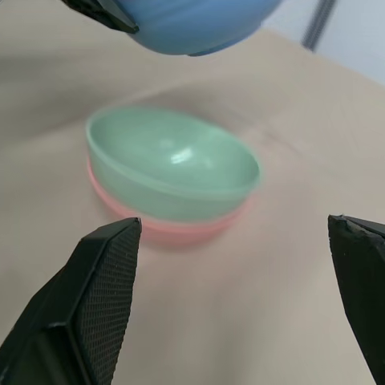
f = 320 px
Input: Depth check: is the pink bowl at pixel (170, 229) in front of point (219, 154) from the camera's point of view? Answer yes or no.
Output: yes
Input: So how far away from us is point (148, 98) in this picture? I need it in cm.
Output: 37.8 centimeters
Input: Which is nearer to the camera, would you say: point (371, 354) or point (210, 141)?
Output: point (371, 354)
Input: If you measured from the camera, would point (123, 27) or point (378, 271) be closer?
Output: point (378, 271)
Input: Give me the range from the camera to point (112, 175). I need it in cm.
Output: 23.5 centimeters
